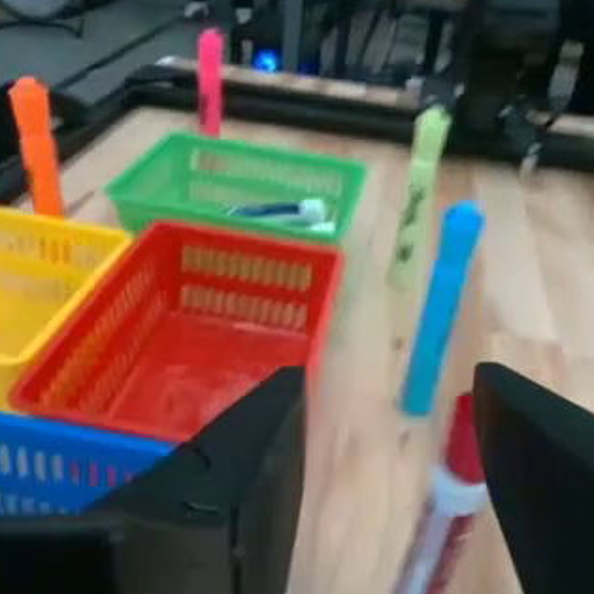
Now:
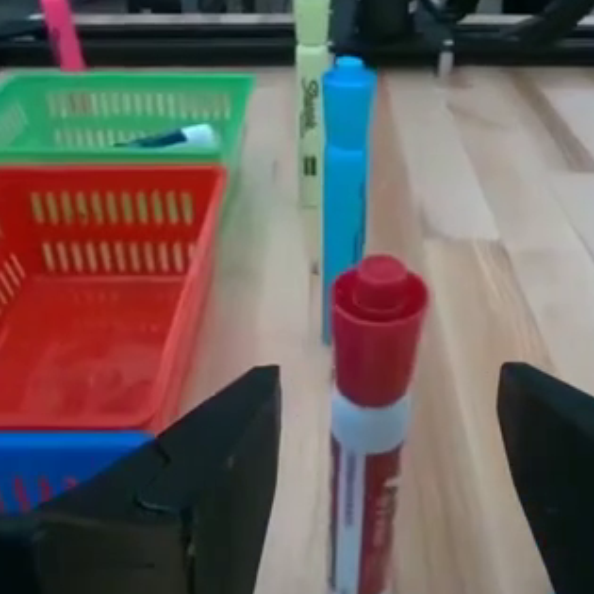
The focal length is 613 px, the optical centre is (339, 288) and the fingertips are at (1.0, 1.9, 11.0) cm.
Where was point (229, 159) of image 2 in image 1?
[344, 242]
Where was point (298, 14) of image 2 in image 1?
[419, 130]
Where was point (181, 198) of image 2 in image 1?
[302, 270]
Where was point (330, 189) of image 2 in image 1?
[435, 296]
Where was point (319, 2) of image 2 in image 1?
[438, 126]
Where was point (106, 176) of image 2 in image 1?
[248, 243]
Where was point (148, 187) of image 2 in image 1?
[278, 257]
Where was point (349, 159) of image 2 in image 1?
[452, 274]
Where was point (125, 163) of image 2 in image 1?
[264, 234]
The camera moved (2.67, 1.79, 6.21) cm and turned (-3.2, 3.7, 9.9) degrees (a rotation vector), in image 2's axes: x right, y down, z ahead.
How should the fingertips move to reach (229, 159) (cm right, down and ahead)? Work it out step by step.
Match in image 1: (344, 242)
Lens distortion: small
Corrected for the turn = (344, 242) rotated by (3.2, -3.7, -9.9) degrees = (293, 211)
Disparity in x = 293 - 229 = 64 px
Pixels from centre = 293 - 339 = -46 px
Depth = (focal length * move right - pixels from centre * move ahead) / disparity = (613 * 2.67 - (-46) * 6.21) / 64 = (1636.71 - (-285.66)) / 64 = 1922.37 / 64 = 30.0 cm
Right of the camera = (x - centre x) * depth / focal length = (229 - 339) * 30.0 / 613 = -5.4 cm
Down from the camera = (y - centre y) * depth / focal length = (159 - 288) * 30.0 / 613 = -6.3 cm
From the fingertips = (right, down, depth) - fingertips = (-5.4, -6.3, 30.0) - (1.0, 1.9, 11.0) = (-6.4, -8.2, 19.0) cm
Between the fingers? no
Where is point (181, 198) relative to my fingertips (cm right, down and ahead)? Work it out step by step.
Match in image 1: (302, 270)
Lens distortion: small
Corrected for the turn = (302, 270) rotated by (3.2, -3.7, -9.9) degrees = (257, 246)
Disparity in x = 257 - 181 = 76 px
Pixels from centre = 257 - 339 = -82 px
Depth = (focal length * move right - pixels from centre * move ahead) / disparity = (613 * 2.67 - (-82) * 6.21) / 76 = (1636.71 - (-509.22)) / 76 = 2145.93 / 76 = 28.2 cm
Right of the camera = (x - centre x) * depth / focal length = (181 - 339) * 28.2 / 613 = -7.3 cm
Down from the camera = (y - centre y) * depth / focal length = (198 - 288) * 28.2 / 613 = -4.1 cm
From the fingertips = (right, down, depth) - fingertips = (-7.3, -4.1, 28.2) - (1.0, 1.9, 11.0) = (-8.3, -6.0, 17.2) cm
Between the fingers? no
